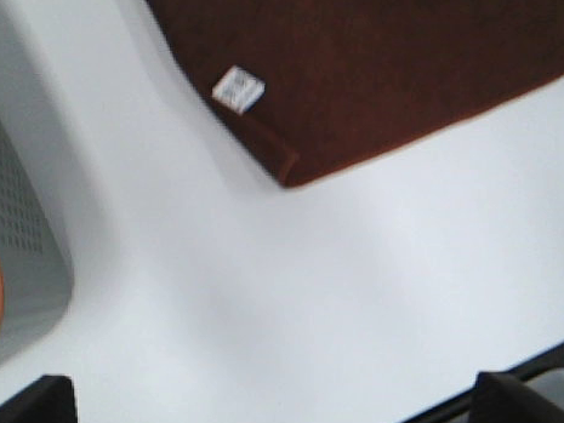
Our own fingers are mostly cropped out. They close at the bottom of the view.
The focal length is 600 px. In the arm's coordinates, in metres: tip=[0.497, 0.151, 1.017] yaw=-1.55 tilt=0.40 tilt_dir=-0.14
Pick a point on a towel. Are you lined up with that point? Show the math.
Towel: at (397, 68)
Spot straight below the gripper: (234, 319)
Error right in the image ≈ 0.113 m
Error up in the image ≈ 0.182 m
Image right, in the arm's axes = (cos(yaw), sin(yaw)) = (cos(-1.55), sin(-1.55)) = (0.021, -1.000)
Image up, in the arm's axes = (-sin(yaw), cos(yaw)) = (1.000, 0.021)
Move = error right × image right + error up × image up = 0.113 × (0.021, -1.000) + 0.182 × (1.000, 0.021) = (0.184, -0.109) m
New position = tip + move = (0.497, 0.151) + (0.184, -0.109) = (0.681, 0.042) m
Distance to move = √(0.184² + (-0.109)²) = 0.214 m
Lined up (within 0.02 m)? 0.214 ≥ 0.02, so no
